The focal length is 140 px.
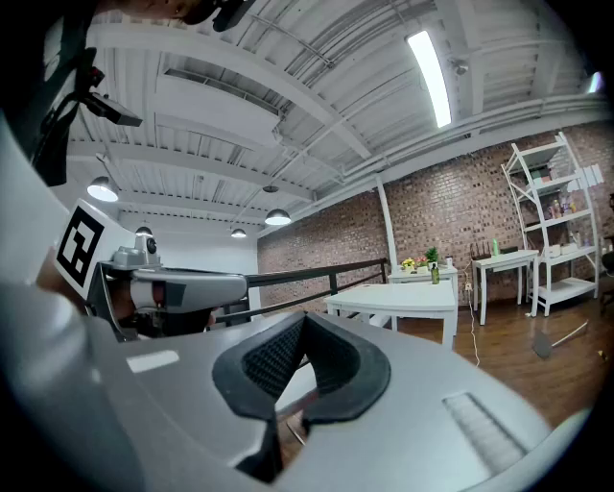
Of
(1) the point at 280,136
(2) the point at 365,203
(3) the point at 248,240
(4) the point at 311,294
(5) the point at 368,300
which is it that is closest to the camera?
(5) the point at 368,300

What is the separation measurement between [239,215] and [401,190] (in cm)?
388.8

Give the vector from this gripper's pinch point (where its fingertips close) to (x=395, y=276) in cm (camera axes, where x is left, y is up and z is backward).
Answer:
(-108.4, -35.8, -145.8)

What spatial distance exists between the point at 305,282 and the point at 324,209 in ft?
6.388

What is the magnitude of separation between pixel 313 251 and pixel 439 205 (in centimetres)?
276.3

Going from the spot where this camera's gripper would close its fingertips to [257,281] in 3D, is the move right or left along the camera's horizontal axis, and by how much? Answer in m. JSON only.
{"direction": "left", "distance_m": 0.278}

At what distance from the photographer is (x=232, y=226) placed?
5217 mm

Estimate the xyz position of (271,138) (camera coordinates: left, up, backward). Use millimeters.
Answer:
(425, 1275, -1546)

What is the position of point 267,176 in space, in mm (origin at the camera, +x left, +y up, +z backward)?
(768, 1290, -2649)

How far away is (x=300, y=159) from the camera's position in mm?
2131

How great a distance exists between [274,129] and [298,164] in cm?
113.7

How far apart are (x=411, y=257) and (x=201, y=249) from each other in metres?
5.782

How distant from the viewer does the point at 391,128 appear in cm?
169.6

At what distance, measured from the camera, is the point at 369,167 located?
7.119 feet

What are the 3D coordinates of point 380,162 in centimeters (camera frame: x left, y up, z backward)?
(-119.7, 128.2, -202.7)

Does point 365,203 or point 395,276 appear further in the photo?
point 365,203

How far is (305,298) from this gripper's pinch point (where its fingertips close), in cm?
102.4

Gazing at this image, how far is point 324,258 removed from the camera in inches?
131.05

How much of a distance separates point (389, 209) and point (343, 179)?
3.332ft

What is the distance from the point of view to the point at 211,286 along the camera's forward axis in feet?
0.352

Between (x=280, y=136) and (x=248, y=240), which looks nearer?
(x=280, y=136)

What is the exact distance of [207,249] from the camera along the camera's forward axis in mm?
4507

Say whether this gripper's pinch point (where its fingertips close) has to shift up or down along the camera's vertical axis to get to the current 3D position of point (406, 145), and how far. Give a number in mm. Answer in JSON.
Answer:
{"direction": "up", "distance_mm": 1433}

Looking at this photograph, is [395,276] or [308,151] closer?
[395,276]

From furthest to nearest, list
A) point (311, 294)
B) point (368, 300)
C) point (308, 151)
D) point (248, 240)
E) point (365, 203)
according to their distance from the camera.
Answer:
point (248, 240) > point (311, 294) > point (365, 203) > point (308, 151) > point (368, 300)

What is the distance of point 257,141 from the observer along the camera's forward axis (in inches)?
60.99

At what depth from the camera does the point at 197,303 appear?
0.313 ft
